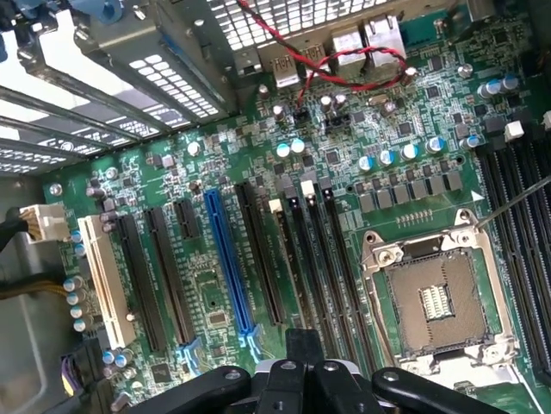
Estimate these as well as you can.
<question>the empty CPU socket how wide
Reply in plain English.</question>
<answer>The empty CPU socket is roughly 47 mm across.</answer>
